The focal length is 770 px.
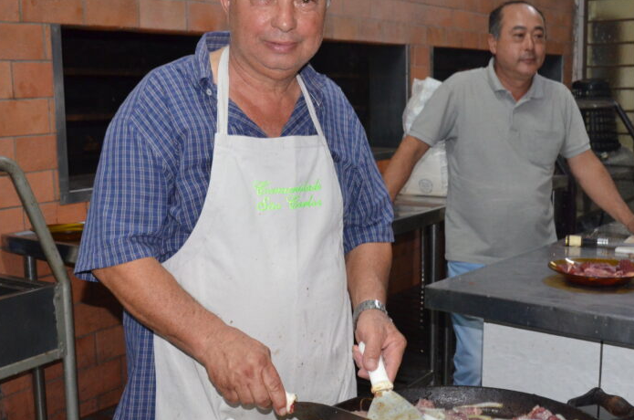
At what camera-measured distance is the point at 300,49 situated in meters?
1.83

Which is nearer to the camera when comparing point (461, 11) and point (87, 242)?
point (87, 242)

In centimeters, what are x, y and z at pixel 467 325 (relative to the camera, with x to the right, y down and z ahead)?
(64, 49, 324)

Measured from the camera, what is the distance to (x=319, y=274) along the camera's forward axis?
1.88 m

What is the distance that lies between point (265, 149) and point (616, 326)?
3.13 ft

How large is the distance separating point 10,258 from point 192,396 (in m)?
1.35

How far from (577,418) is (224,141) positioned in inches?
38.3

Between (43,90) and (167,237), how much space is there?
4.52ft

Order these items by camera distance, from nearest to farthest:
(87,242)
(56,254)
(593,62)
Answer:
(87,242) < (56,254) < (593,62)

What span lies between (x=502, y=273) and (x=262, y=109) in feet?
3.07

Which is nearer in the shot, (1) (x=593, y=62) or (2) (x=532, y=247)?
(2) (x=532, y=247)

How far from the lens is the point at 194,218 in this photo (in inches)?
70.1

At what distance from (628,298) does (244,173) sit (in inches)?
43.0

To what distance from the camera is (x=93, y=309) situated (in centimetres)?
310

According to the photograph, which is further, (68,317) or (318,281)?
(68,317)

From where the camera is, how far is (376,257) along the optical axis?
2.10 metres

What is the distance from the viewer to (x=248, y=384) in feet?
5.11

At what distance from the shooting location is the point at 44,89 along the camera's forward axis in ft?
9.45

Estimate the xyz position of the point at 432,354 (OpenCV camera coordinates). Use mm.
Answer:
(550, 686, 3626)

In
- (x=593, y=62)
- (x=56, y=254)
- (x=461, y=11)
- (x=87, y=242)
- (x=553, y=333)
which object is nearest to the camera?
(x=87, y=242)

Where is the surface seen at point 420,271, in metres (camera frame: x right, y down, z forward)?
(0.67, 0.40, 4.97)

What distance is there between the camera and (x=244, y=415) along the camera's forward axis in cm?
182

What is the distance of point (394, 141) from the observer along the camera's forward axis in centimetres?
490
